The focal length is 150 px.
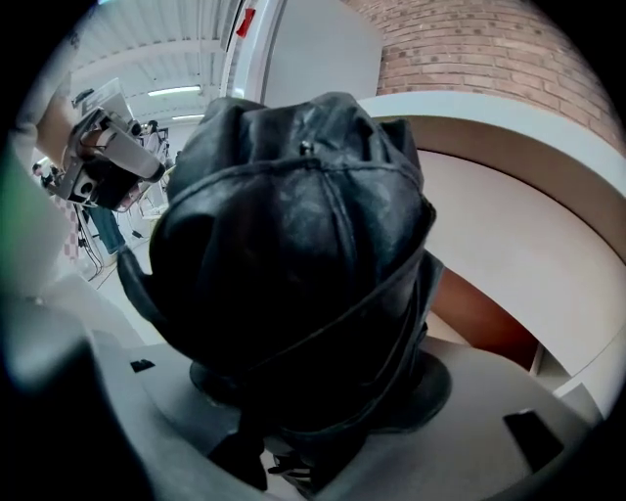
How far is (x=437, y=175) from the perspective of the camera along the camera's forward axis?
44.6cm

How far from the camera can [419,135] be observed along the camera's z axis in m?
0.45
